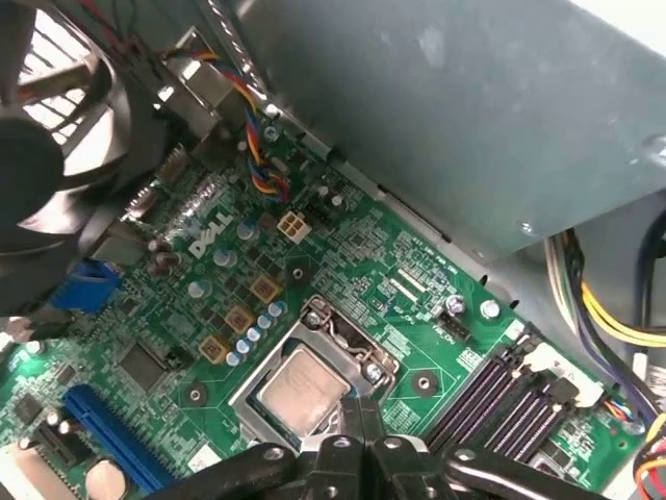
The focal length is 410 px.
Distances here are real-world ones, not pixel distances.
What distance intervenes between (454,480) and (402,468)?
0.012 meters

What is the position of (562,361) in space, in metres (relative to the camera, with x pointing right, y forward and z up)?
(0.094, 0.166, -0.042)

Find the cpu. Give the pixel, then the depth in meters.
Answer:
(303, 386), 0.188 meters

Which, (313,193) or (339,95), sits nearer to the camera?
(339,95)

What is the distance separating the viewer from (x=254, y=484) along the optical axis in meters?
0.090

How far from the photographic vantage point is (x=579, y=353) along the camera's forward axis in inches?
7.30

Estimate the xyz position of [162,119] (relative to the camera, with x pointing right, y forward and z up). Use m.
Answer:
(-0.058, 0.142, 0.048)

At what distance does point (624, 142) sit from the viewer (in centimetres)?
6.2

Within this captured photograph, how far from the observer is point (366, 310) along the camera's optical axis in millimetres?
192

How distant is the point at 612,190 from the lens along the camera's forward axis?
74 millimetres

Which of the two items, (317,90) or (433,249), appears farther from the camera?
(433,249)

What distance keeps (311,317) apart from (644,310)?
0.151 meters

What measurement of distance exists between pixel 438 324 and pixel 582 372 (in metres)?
0.059

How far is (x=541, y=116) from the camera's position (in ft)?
0.233

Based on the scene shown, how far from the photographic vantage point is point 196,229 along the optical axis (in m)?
0.204

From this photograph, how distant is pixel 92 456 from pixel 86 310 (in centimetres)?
7.1

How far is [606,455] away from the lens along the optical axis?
0.174 metres

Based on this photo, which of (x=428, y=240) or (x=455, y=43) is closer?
(x=455, y=43)
